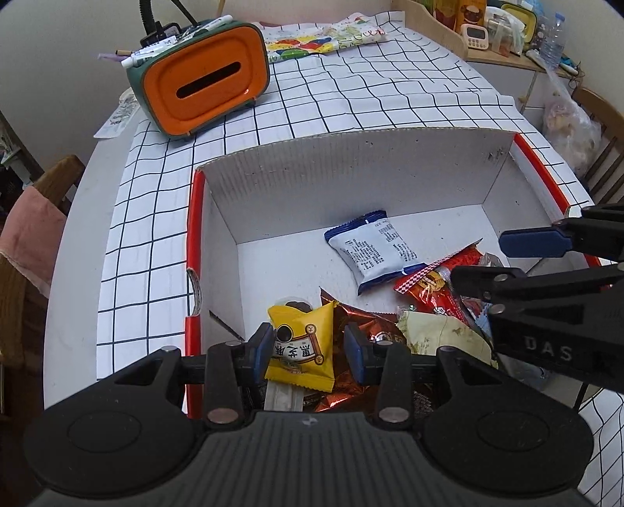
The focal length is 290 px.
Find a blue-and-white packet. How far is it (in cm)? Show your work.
Position in the image: (374, 254)
Opposite edges: (348, 265), (399, 235)
Size in the image = sqrt((399 - 348)^2 + (265 - 235)^2) = 59 px
Real size: about 5.3 cm
Distance = focal length * real size / size in the image = 290 * 5.3 / 59 = 26.1 cm
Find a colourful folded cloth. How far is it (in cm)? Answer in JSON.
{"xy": [323, 37], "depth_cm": 52.5}
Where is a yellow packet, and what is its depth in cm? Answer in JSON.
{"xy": [302, 346], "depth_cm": 17.0}
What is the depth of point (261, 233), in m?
0.282
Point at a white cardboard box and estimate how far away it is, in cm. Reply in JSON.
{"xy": [351, 175], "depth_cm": 23.6}
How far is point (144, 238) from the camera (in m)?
0.308
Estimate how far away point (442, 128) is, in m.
0.200
